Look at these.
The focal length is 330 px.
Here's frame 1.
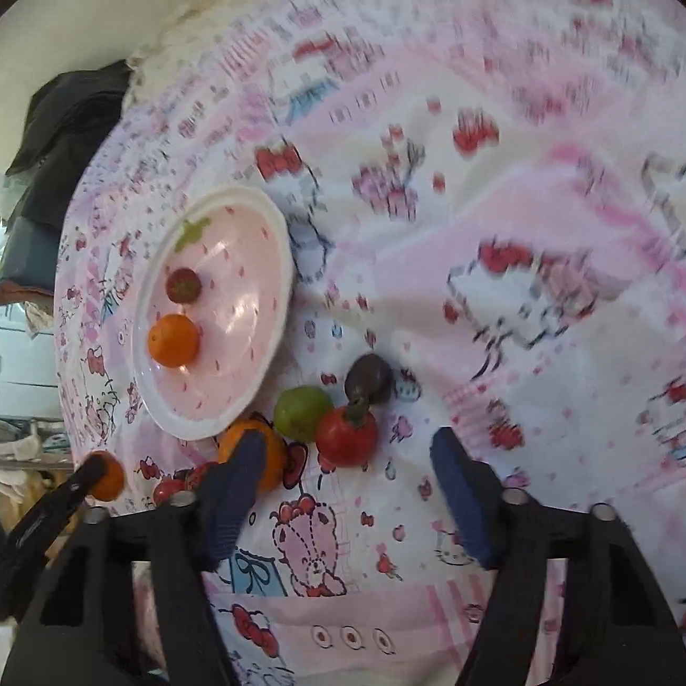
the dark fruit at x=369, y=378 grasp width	0.024 m
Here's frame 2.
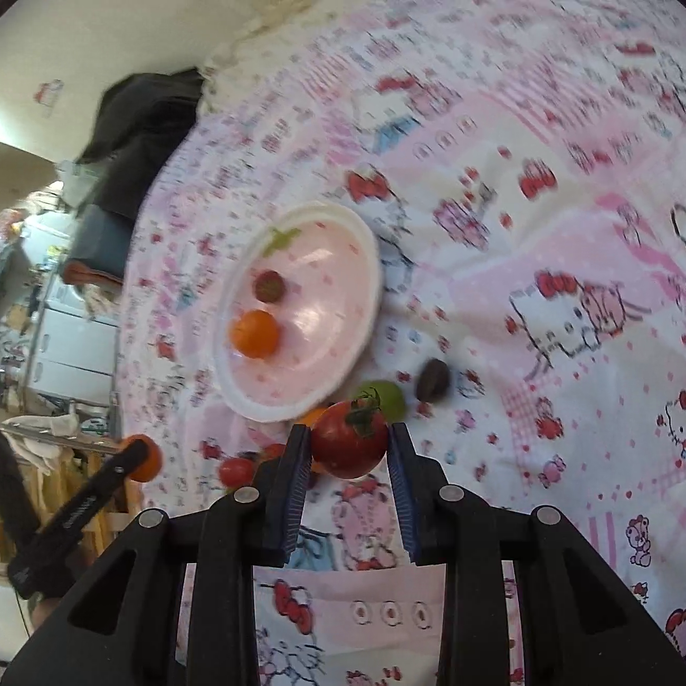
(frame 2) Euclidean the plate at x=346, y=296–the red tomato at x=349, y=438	0.164 m
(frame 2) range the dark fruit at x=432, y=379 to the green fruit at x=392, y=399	0.028 m
